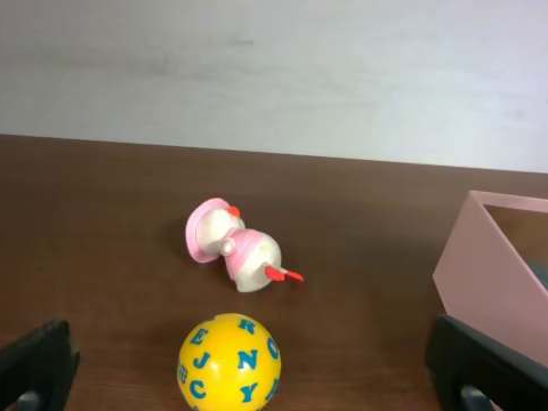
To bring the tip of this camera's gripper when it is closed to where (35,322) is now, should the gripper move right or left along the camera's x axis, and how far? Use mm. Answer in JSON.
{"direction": "left", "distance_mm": 186}

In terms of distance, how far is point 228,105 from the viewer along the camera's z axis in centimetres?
58.0

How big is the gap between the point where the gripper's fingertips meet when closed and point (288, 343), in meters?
0.219

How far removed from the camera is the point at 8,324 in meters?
0.282

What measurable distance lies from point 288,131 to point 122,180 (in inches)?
10.56

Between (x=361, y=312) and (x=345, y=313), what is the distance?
1.5 centimetres

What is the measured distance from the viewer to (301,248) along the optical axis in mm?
409

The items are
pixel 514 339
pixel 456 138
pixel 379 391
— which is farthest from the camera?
pixel 456 138

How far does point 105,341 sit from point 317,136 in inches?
17.55

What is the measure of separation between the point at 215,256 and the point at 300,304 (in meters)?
0.095

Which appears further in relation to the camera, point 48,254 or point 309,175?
point 309,175

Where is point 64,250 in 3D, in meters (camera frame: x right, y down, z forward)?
(-0.213, 0.046, 0.364)

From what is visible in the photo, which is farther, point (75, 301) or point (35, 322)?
point (75, 301)

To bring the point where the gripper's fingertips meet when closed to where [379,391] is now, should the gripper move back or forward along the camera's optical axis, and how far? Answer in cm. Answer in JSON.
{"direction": "forward", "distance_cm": 17.7}

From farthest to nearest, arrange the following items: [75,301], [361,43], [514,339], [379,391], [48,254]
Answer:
1. [361,43]
2. [48,254]
3. [75,301]
4. [379,391]
5. [514,339]

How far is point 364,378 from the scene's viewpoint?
0.280 metres

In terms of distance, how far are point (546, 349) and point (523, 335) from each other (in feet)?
0.065

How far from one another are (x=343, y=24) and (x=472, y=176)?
12.57 inches

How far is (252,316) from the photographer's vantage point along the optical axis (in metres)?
0.318

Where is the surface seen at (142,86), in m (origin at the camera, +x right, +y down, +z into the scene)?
(-0.203, -0.184, 0.560)

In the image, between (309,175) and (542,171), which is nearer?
(309,175)

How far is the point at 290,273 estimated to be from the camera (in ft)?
1.096

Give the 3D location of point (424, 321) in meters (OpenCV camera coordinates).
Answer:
(0.133, 0.103, 0.336)

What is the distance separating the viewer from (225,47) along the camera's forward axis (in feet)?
1.771

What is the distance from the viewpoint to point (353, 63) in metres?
0.559

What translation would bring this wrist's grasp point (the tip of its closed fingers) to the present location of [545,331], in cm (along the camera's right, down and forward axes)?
(16.1, 3.8, 12.3)

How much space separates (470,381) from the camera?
3.15 inches
